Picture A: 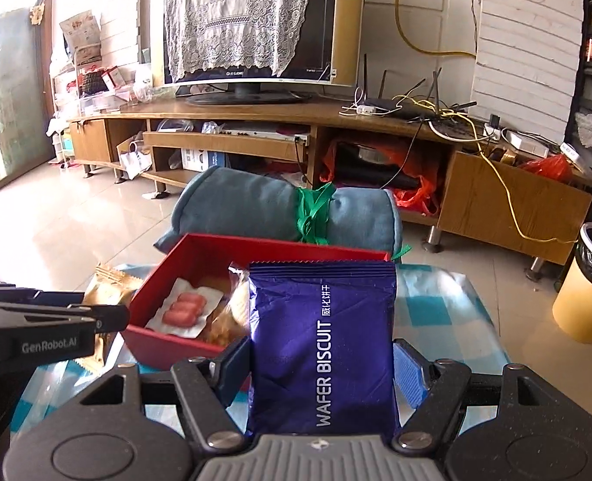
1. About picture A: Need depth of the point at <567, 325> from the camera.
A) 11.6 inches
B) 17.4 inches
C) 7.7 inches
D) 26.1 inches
D
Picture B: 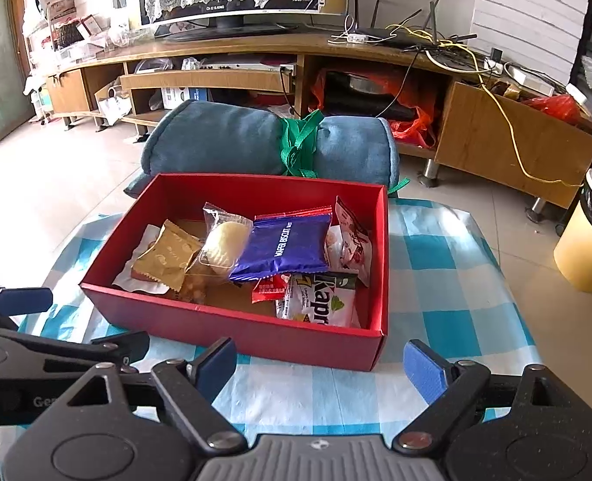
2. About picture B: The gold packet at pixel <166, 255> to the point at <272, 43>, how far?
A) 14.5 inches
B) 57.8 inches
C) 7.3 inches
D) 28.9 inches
D
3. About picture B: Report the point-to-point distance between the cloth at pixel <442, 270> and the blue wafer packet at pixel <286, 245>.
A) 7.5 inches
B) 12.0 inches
A
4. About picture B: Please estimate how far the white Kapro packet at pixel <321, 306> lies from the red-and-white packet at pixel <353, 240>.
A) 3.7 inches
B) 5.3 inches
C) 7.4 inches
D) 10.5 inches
A
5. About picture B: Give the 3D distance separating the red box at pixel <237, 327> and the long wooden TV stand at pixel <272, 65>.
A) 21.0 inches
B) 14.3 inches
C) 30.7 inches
C
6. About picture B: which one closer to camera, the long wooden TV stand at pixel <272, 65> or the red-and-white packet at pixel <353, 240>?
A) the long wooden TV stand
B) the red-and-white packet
B
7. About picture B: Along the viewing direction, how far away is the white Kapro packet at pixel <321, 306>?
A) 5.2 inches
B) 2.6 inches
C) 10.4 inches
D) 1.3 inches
C
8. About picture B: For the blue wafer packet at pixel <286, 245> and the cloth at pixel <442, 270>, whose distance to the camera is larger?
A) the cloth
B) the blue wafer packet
A
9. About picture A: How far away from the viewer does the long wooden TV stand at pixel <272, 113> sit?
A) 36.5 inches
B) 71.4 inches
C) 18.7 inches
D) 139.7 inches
A
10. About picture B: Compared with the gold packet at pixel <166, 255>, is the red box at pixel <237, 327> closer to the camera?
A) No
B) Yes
B
